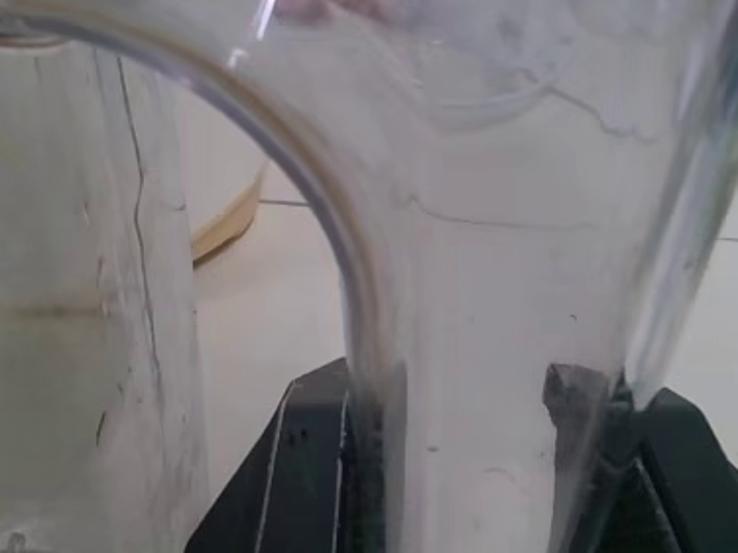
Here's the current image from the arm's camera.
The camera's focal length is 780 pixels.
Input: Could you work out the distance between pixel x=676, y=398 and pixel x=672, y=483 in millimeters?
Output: About 12mm.
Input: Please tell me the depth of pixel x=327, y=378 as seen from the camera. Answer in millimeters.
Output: Close to 77mm.
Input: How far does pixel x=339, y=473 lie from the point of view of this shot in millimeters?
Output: That's 66mm.
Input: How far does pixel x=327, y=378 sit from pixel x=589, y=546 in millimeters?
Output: Best guess: 30mm.
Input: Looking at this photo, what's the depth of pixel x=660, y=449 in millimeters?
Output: The depth is 69mm.
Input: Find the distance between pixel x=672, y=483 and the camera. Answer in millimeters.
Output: Roughly 65mm.
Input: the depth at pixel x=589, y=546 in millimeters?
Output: 74mm from the camera.
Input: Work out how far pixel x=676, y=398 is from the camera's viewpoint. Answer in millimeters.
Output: That's 75mm.
